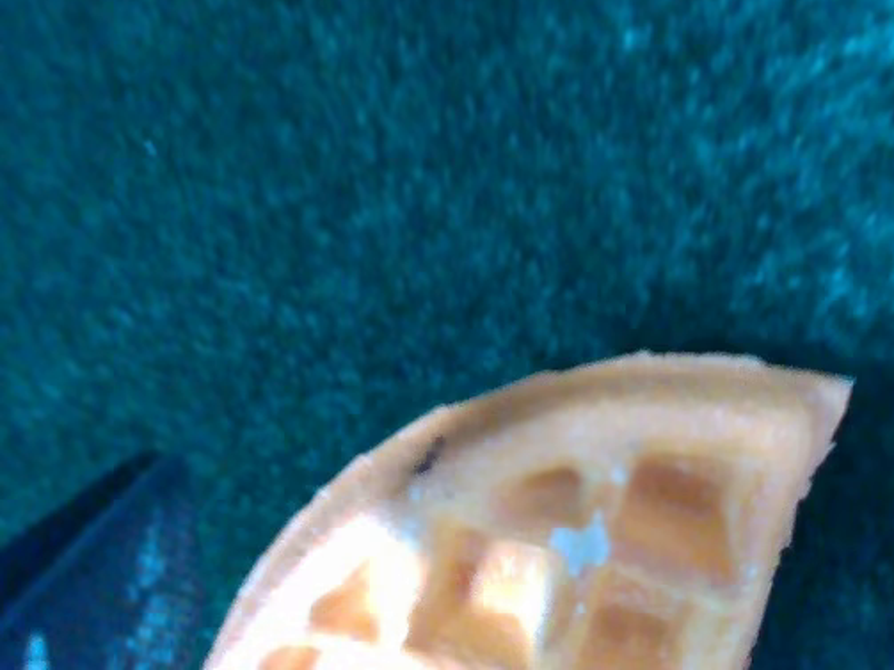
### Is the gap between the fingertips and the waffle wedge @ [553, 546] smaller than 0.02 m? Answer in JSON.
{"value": false}

